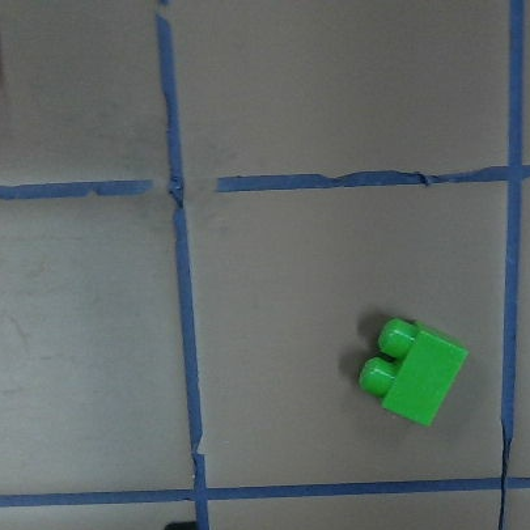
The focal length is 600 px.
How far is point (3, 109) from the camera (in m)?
0.419
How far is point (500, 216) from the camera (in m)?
0.433
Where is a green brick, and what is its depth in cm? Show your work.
Location: (414, 378)
Edge pixels: (390, 410), (432, 329)
Size in pixels = √((432 - 390)² + (410 - 329)²) = 91 px
Actual size ≈ 6.6 cm
Distance from the camera = focal length · actual size / size in pixels = 600 · 6.6 / 91 = 43.5 cm
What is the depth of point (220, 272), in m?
0.442
